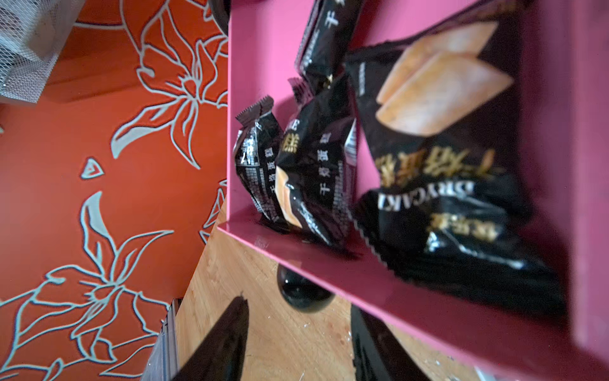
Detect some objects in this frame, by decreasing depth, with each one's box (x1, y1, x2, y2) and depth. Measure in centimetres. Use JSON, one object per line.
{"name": "black snack packet", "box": [233, 96, 289, 233], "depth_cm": 12.3}
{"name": "black snack packet", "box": [275, 76, 357, 250], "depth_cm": 9.3}
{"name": "black snack packet", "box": [295, 0, 364, 94], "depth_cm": 9.2}

